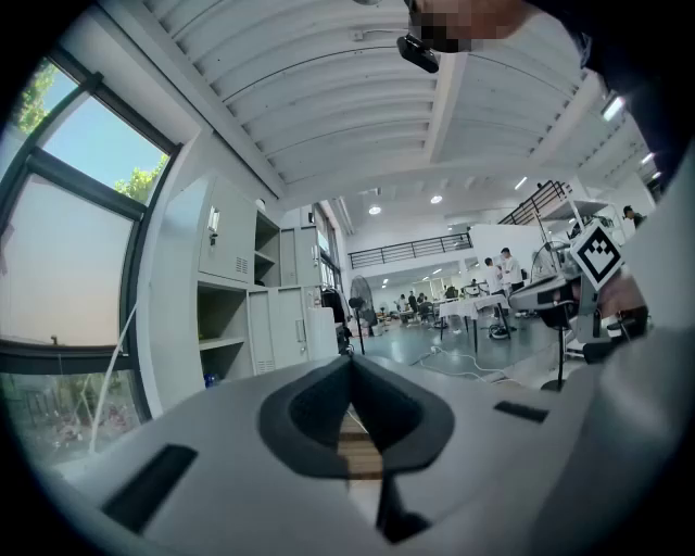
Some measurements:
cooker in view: no
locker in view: yes
